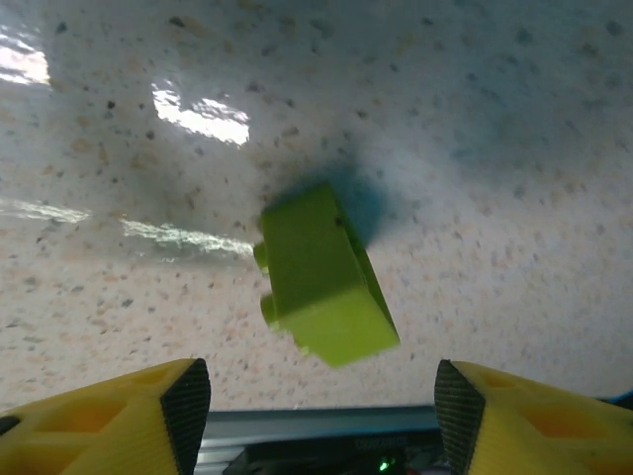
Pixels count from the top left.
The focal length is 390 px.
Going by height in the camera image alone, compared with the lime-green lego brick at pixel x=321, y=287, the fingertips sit lower.
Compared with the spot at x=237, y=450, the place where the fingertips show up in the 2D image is higher.
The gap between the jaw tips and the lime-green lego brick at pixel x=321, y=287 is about 2.9 cm.
